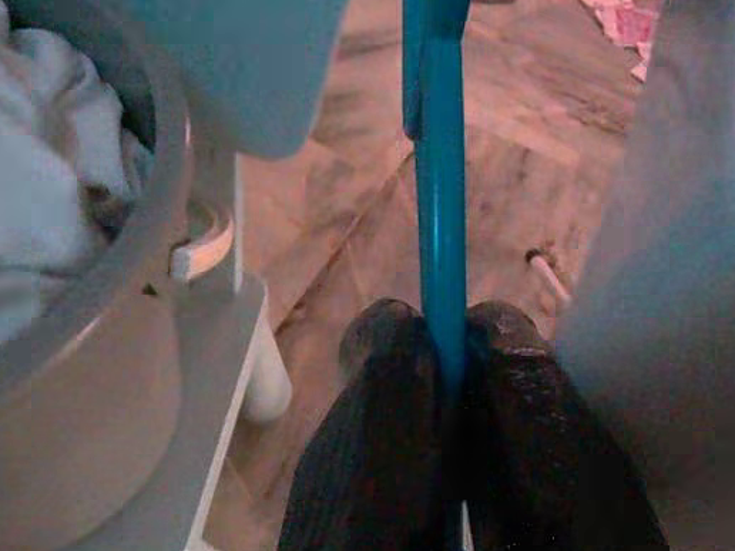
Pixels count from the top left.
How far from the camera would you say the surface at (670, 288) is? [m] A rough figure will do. 0.06 m.
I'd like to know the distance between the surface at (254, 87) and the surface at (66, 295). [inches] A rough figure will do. 9 in.
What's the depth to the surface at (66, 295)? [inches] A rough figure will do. 8 in.
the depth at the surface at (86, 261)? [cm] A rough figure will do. 22 cm.
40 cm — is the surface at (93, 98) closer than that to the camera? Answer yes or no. Yes.
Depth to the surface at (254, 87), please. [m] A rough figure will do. 0.40 m.
